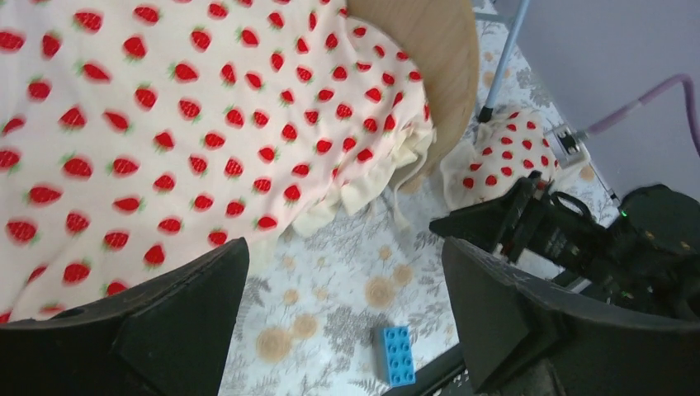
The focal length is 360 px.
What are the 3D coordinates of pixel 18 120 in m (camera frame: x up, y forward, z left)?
(0.054, 0.232, 0.220)

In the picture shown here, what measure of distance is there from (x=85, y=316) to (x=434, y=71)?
35.0 cm

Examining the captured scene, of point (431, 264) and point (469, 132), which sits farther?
point (469, 132)

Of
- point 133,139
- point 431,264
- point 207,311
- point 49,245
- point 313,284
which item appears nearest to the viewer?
point 207,311

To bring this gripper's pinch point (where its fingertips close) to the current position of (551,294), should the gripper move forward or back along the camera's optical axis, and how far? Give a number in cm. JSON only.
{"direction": "back", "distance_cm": 6.5}

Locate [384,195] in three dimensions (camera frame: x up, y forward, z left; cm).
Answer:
(0.8, 51.3, -4.7)

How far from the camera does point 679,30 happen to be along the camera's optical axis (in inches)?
21.24

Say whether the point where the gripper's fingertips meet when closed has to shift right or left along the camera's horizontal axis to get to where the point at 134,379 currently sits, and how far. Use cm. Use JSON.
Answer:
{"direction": "left", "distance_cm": 4.2}

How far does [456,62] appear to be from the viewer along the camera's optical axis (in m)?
0.33

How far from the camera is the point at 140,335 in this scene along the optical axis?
72mm

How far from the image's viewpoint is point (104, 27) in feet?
0.85

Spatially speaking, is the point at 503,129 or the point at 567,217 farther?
the point at 503,129

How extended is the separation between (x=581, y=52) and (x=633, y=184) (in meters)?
0.27

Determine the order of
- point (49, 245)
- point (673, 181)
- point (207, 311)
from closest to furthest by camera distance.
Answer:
point (207, 311), point (49, 245), point (673, 181)

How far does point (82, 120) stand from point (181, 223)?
0.10m

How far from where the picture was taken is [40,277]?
22.0 centimetres

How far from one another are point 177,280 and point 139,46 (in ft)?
0.82

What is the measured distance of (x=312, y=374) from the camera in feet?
1.36

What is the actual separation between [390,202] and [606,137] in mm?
488

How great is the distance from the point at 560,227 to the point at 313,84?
28.4cm

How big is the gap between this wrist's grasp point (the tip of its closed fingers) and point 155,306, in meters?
0.08

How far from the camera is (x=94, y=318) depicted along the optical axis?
0.213 feet

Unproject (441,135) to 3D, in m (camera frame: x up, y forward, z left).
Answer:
(0.067, 0.361, -0.091)

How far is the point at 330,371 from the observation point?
1.388 feet

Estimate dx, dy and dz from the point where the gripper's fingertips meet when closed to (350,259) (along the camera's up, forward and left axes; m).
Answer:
(-0.058, 0.322, 0.000)

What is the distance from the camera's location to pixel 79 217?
0.771 feet

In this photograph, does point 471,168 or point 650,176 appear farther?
point 650,176
